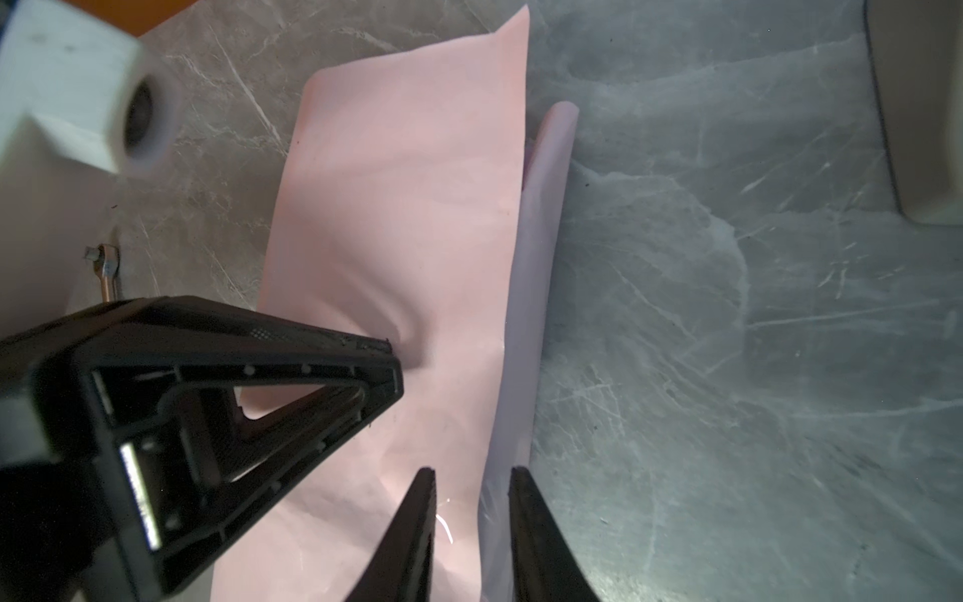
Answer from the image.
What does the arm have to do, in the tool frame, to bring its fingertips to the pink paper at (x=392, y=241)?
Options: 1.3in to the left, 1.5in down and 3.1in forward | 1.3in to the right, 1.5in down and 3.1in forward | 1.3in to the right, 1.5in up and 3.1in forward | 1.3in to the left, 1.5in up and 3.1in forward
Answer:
1.3in to the left, 1.5in up and 3.1in forward
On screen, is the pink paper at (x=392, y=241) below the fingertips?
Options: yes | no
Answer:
no
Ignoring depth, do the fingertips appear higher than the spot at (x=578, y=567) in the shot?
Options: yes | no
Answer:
yes
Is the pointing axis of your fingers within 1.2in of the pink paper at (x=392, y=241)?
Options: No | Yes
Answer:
No
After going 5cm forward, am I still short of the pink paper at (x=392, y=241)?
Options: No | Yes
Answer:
Yes
